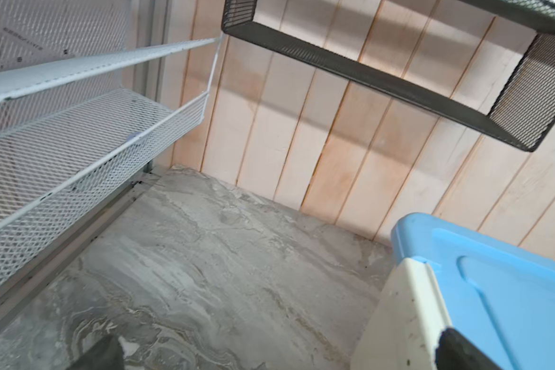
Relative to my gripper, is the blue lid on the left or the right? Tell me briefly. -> Right, I think.
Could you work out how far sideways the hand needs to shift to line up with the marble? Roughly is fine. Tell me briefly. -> 52 mm left to line up with the marble.
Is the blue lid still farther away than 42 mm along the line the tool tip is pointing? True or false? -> True.
